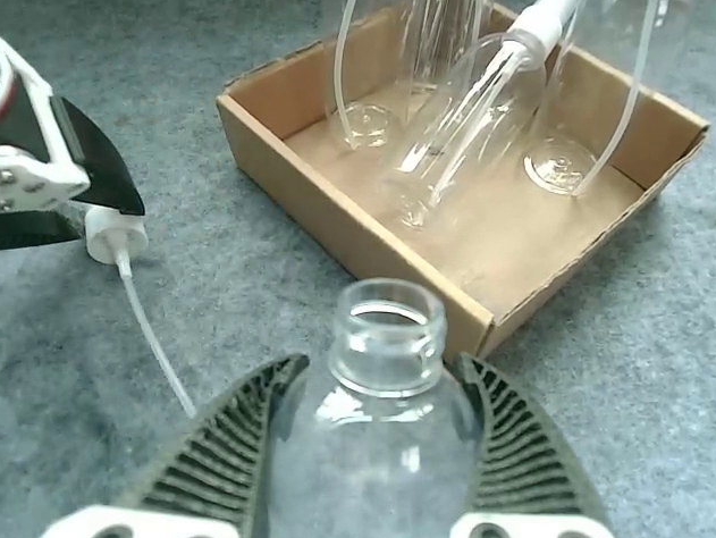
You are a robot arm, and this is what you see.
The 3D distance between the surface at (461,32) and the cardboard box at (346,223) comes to 131 mm.
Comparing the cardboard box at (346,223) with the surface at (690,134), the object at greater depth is the surface at (690,134).
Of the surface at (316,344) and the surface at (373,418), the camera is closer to the surface at (373,418).
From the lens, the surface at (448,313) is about 172 mm away.
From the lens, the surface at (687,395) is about 194 mm away.
